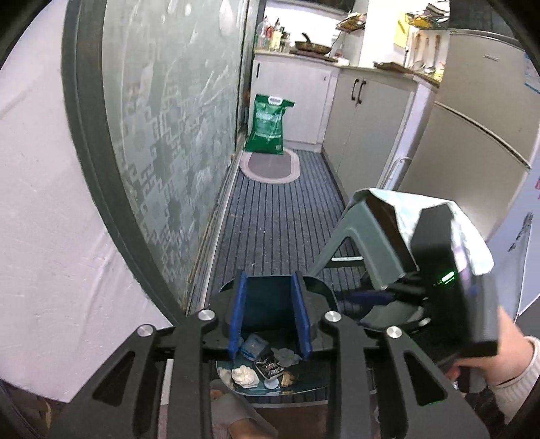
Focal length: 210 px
larger camera distance pixel column 287, row 152 or pixel column 265, row 375 - pixel column 287, row 152
larger camera distance pixel column 294, row 76 or pixel column 280, row 363 - pixel column 294, row 76
larger camera distance pixel column 381, row 201 or pixel column 267, row 401 - pixel column 267, row 401
depth reading for pixel column 110, row 164 - 16 centimetres
pixel column 280, row 363 → pixel column 110, row 164 length - 58 centimetres
Euclidean pixel column 287, row 152–pixel column 294, row 76 - 58 centimetres
